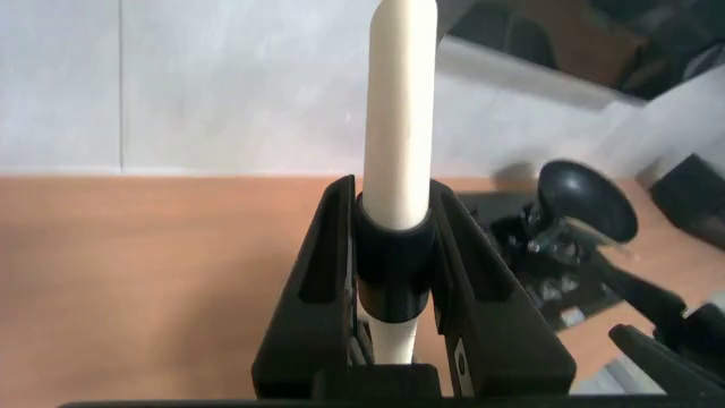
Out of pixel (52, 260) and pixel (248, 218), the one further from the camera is pixel (248, 218).
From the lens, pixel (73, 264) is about fifty centimetres away.
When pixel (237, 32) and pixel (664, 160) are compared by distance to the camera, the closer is pixel (237, 32).
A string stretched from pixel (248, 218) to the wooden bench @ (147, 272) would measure twenty centimetres.
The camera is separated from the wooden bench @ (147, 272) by fifty-four centimetres.
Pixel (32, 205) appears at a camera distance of fifty-three centimetres.
